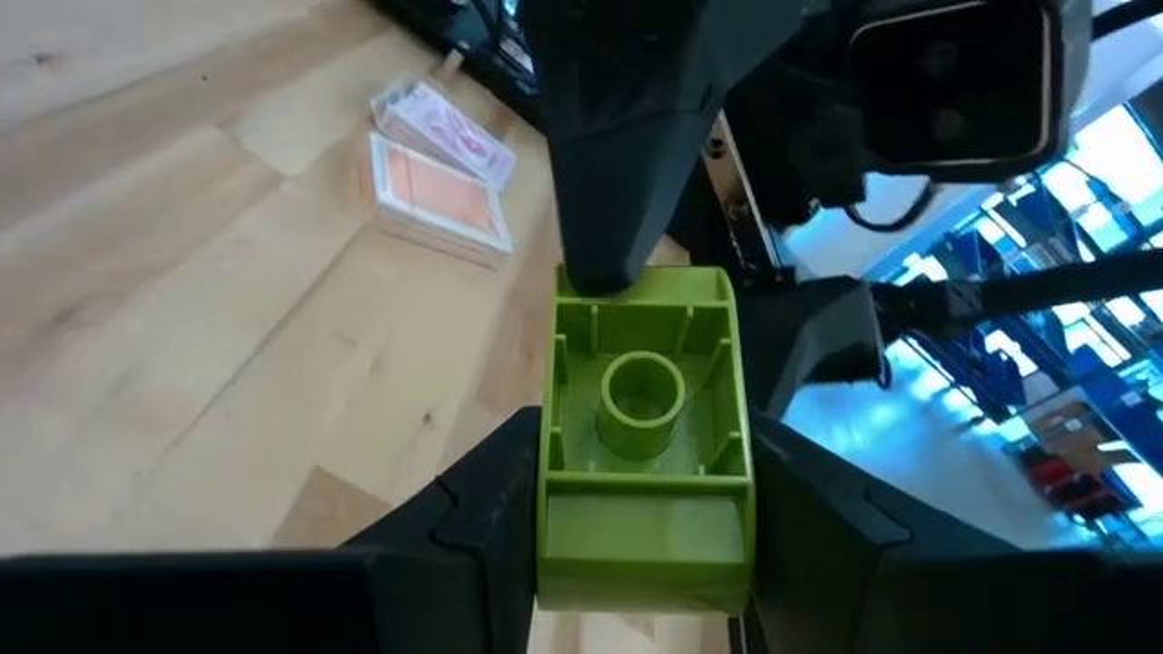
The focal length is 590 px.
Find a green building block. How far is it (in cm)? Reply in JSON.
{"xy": [644, 480], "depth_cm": 8.7}
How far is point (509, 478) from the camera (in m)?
0.074
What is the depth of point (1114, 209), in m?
3.959
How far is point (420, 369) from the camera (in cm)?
29.2
